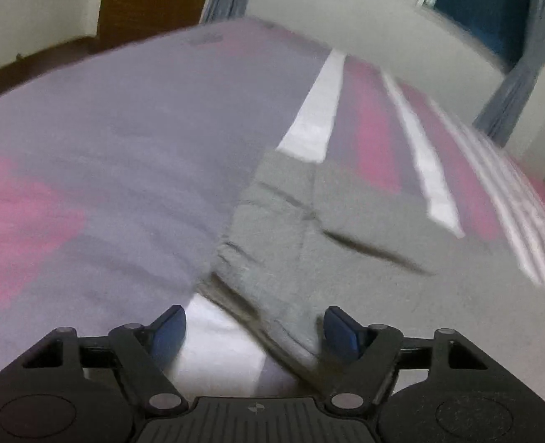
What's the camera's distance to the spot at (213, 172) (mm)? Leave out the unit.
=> 237
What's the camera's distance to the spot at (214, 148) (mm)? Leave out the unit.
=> 260
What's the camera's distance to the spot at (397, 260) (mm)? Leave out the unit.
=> 216
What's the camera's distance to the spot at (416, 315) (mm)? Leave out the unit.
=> 187
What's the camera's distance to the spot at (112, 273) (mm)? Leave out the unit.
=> 153
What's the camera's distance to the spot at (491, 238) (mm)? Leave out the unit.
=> 355
